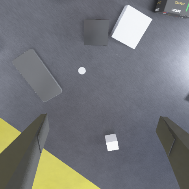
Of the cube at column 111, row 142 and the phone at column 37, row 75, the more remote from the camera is the cube.
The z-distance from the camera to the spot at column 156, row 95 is 493 mm.
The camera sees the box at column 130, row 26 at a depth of 377 mm.
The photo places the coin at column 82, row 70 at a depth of 445 mm.
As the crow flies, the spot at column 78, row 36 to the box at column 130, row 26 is 130 mm.
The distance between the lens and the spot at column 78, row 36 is 409 mm.
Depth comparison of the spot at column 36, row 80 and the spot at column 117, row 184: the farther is the spot at column 117, row 184.
